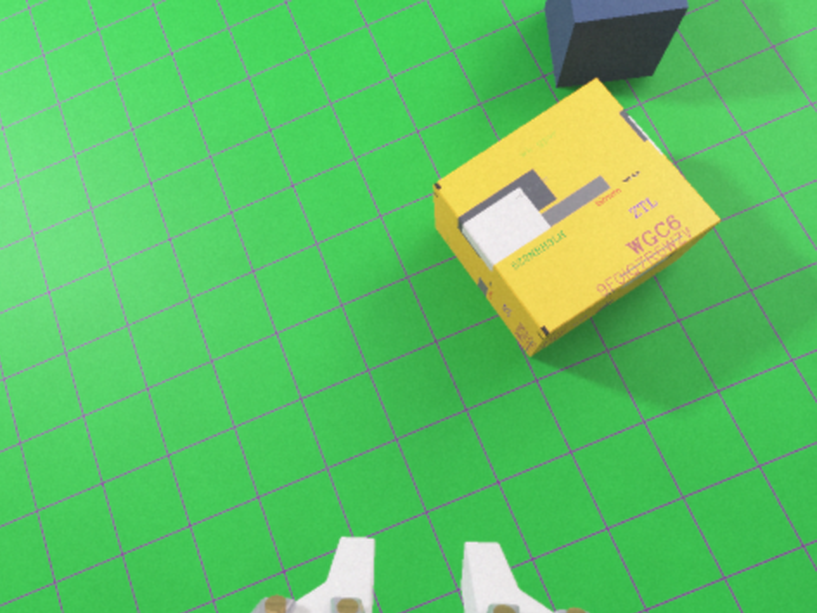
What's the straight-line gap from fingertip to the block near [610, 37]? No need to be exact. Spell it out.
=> Thirty-two centimetres
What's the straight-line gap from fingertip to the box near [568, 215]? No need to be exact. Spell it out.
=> Twenty-one centimetres
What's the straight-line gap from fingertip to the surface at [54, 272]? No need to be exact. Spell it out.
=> Thirty-five centimetres
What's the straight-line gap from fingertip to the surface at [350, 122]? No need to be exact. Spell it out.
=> Thirty-two centimetres
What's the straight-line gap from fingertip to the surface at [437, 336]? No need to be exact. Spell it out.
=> Twenty-two centimetres
